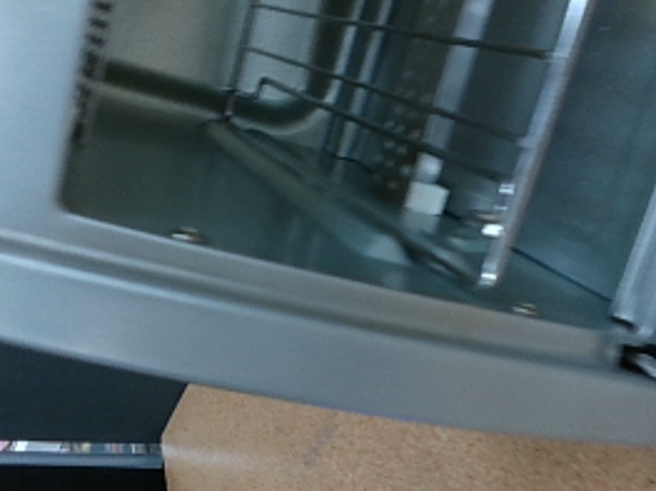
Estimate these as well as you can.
The estimated depth of the spot at pixel [467, 409] from the camera is 16.6 cm.
Of the spot at pixel [28, 210] and the spot at pixel [335, 200], the one sitting further away is the spot at pixel [335, 200].
In this image, the depth of the spot at pixel [183, 362] is roughly 14.8 cm.
The distance from the camera to the spot at pixel [278, 335] is 15.1 cm.
